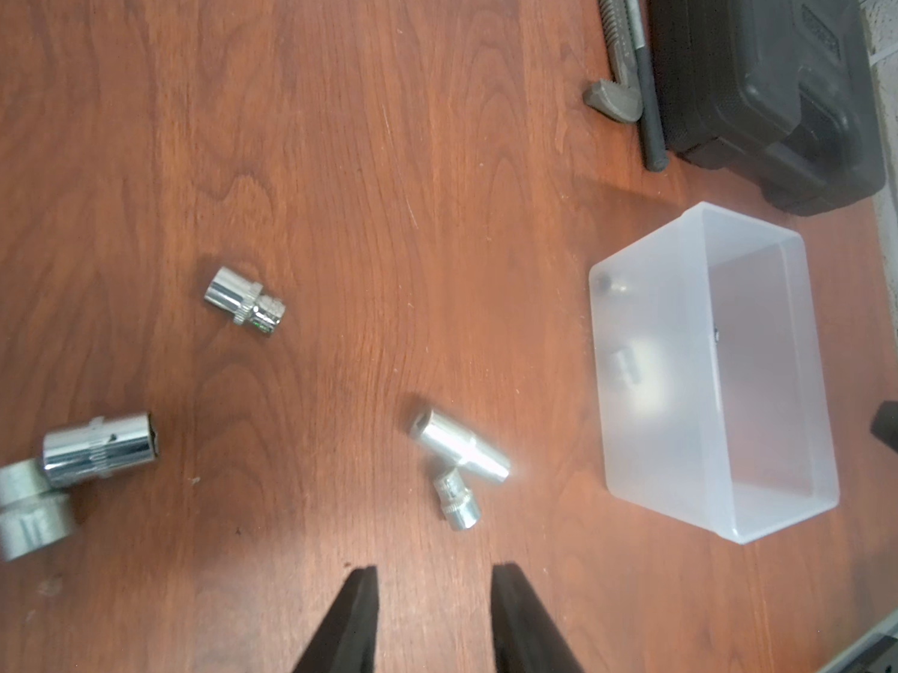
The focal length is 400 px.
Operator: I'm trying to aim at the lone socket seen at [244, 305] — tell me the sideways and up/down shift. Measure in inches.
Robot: 3 inches left / 1 inch up
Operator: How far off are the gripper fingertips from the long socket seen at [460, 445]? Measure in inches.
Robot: 3 inches
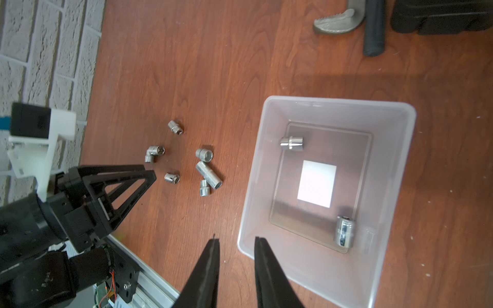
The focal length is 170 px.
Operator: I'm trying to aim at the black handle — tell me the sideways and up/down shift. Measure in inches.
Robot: 6 inches right / 4 inches up
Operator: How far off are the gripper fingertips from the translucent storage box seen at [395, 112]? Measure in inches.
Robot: 6 inches
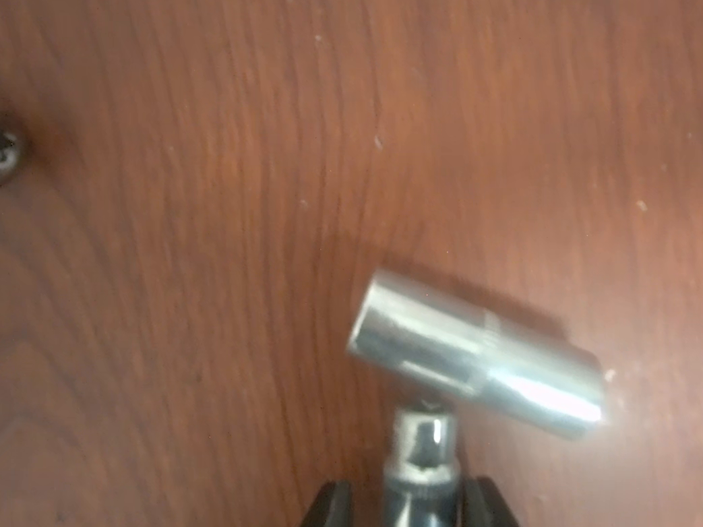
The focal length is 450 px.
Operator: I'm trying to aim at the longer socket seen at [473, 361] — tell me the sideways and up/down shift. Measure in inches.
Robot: 0 inches right / 1 inch up
